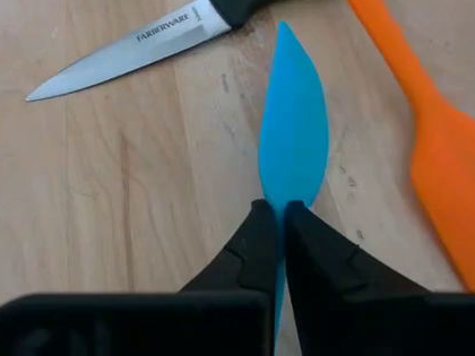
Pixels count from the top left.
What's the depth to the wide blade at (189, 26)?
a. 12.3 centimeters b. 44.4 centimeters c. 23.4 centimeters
a

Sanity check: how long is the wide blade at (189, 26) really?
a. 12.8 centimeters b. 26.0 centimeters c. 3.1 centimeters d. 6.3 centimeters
d

